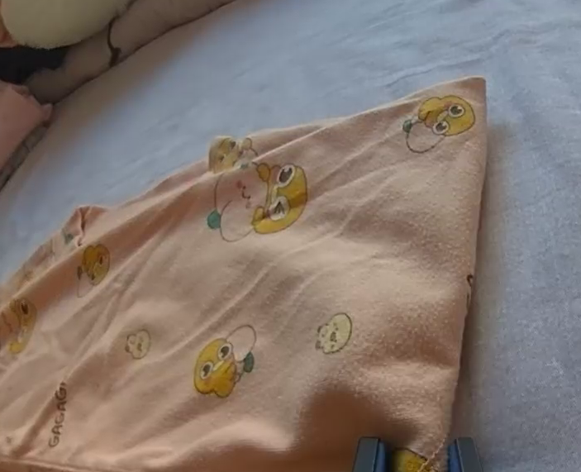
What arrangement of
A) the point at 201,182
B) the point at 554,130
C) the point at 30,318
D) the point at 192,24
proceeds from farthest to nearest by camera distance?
1. the point at 192,24
2. the point at 30,318
3. the point at 201,182
4. the point at 554,130

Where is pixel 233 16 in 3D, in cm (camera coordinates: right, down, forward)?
(-6.4, -21.0, 45.8)

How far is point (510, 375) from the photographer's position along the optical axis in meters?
0.110

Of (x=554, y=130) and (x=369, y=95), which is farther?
(x=369, y=95)

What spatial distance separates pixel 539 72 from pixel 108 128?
0.357 m

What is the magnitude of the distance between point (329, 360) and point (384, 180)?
0.067m

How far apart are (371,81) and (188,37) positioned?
1.048 feet

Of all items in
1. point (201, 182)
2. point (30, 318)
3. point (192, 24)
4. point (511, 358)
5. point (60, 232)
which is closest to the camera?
point (511, 358)

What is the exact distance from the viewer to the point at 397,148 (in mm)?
173

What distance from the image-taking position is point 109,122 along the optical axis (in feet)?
1.428

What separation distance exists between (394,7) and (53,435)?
28.8cm

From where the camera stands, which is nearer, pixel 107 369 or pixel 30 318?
pixel 107 369

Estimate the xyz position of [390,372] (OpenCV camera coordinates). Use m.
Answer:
(0.024, 0.033, 0.117)

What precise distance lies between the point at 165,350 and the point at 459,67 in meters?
0.167

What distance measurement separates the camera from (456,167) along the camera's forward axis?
6.06 inches

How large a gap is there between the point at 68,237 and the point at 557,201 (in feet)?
0.892

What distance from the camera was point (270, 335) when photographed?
15.4 cm

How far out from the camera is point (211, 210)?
0.706ft

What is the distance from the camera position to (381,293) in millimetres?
134

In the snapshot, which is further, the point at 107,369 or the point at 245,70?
the point at 245,70

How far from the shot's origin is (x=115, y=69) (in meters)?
0.595

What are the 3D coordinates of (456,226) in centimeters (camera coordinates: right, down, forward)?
(4.6, -0.3, 13.9)

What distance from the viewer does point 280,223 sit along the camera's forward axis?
0.186 meters
